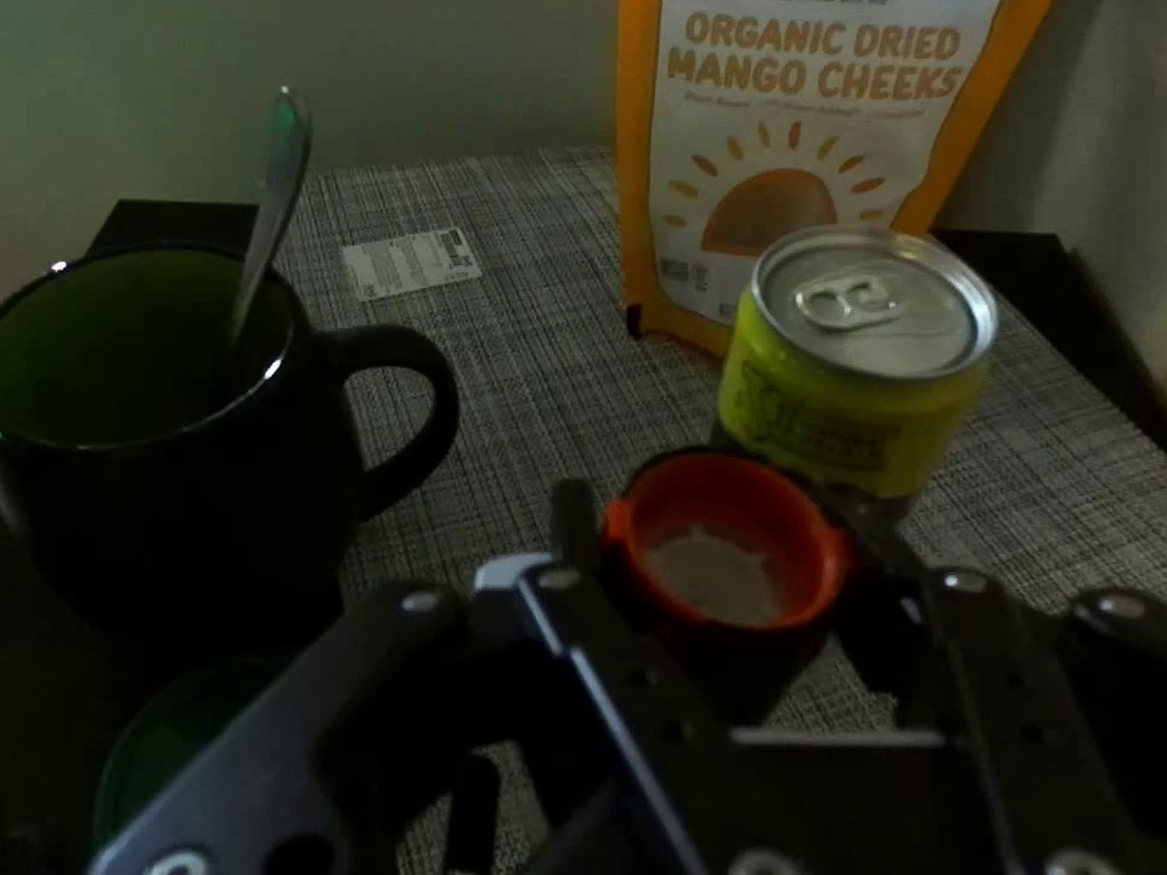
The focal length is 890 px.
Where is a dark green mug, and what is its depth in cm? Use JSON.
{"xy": [184, 484], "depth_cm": 22.7}
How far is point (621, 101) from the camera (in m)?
0.335
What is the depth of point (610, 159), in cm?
50.9
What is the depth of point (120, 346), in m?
0.265
